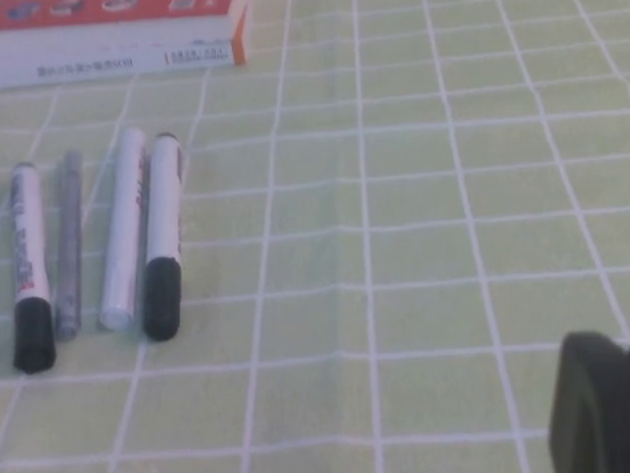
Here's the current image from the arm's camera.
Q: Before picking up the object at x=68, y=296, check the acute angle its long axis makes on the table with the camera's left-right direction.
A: About 77°
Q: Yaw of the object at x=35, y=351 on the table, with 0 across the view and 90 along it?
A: About 75°
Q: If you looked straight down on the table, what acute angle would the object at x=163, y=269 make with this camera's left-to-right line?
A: About 83°
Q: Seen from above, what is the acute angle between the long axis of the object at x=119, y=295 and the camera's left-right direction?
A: About 83°
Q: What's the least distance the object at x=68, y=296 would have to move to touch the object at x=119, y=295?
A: About 10 millimetres
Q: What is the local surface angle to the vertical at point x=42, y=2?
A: About 89°
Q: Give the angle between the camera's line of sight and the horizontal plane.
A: About 39°
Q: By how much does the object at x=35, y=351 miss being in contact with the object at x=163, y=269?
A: About 36 millimetres
